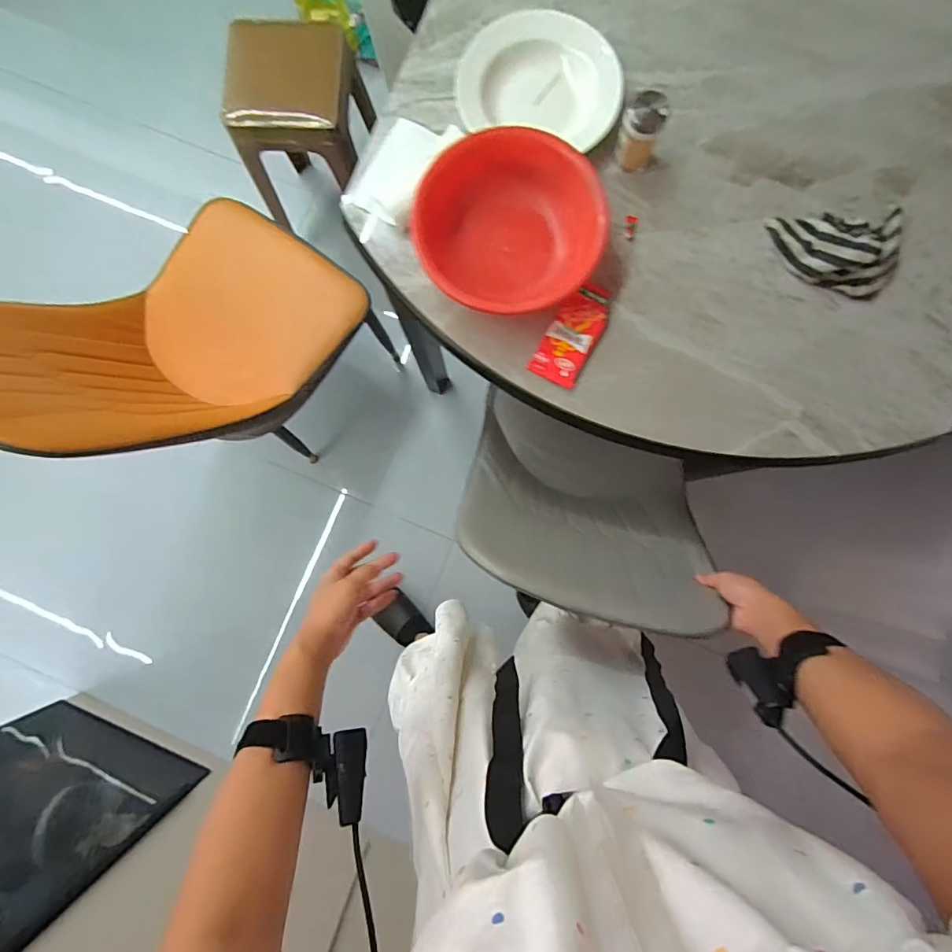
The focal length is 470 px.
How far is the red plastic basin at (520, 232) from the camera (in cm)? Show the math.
Edge pixels: (409, 221), (608, 220)
Physical size ≈ 25.2 cm
Size in pixels = √((608 - 409)² + (221 - 220)²) = 199 px
Distance = focal length × physical size / size in pixels = 470 × 25.2 / 199 = 59.5 cm
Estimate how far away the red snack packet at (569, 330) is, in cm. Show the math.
Edge pixels: (599, 286), (547, 380)
Physical size ≈ 13.8 cm
Size in pixels = √((599 - 547)² + (380 - 286)²) = 107 px
Distance = focal length × physical size / size in pixels = 470 × 13.8 / 107 = 60.6 cm
